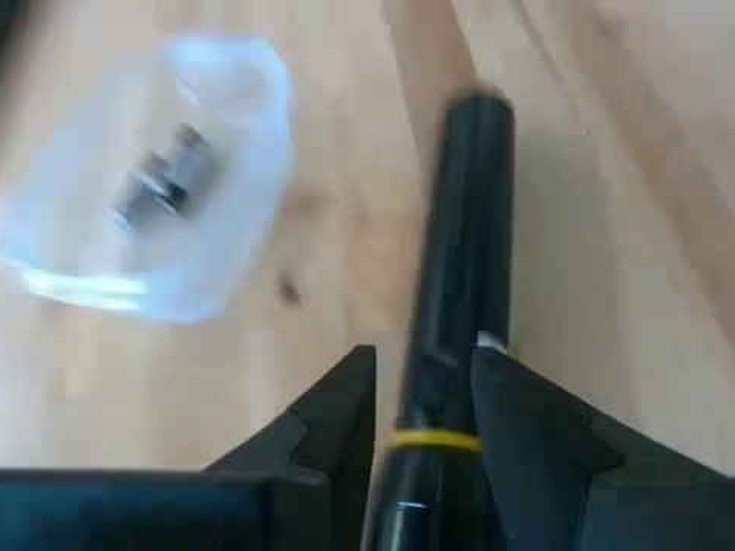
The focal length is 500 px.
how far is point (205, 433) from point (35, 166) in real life About 21 cm.
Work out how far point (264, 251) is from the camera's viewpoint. About 24 cm from the camera.
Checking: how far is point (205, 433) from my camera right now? Roughly 20 cm.
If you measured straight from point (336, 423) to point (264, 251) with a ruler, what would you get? 18 cm
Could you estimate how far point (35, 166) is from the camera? Roughly 30 cm.
